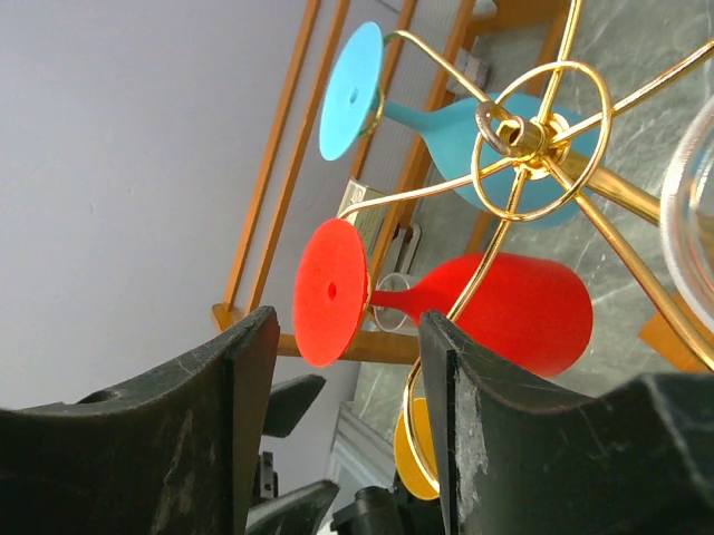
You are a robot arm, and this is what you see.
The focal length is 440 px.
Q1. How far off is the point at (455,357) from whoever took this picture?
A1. 0.100 m.

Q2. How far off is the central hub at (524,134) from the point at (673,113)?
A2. 0.380 m.

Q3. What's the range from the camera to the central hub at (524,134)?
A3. 0.147 m.

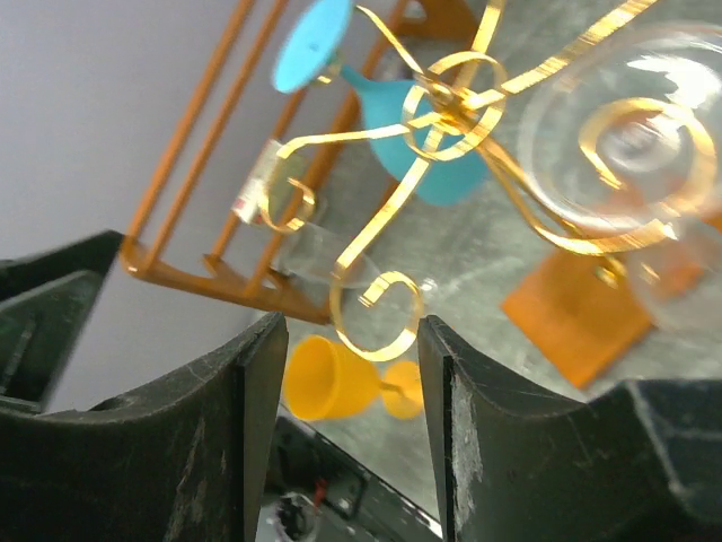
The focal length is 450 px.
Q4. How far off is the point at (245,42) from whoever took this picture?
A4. 0.516 m.

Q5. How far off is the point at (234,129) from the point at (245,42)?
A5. 0.259 m.

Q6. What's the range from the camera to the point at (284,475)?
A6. 0.557 m.

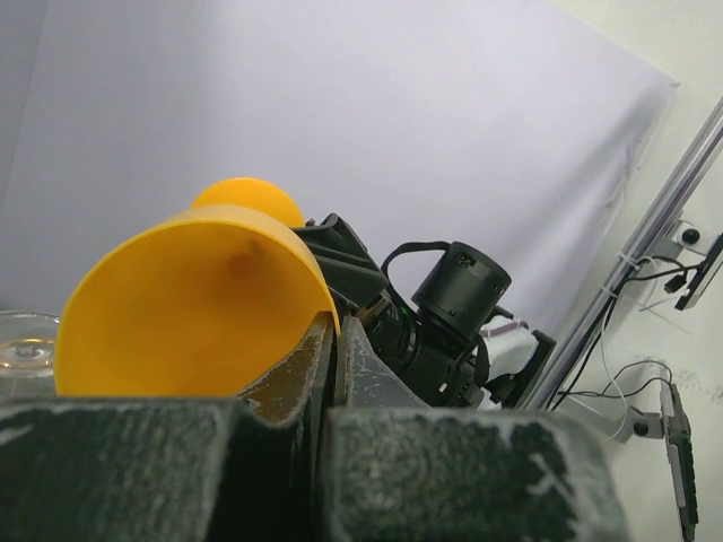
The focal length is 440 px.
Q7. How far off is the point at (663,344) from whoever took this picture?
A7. 0.930 m.

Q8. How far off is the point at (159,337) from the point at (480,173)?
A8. 0.692 m.

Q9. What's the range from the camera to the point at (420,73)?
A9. 0.717 m.

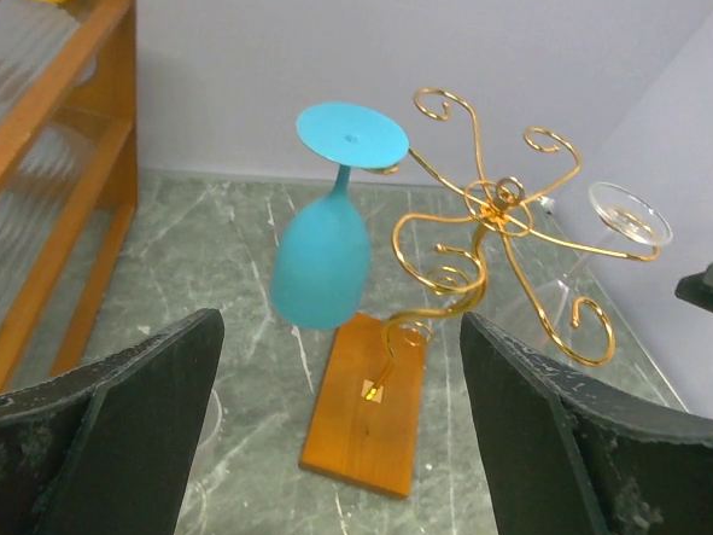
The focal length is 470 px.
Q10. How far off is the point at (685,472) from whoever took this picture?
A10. 0.053 m.

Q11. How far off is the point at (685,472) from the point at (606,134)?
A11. 1.020 m.

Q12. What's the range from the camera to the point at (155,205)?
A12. 0.666 m.

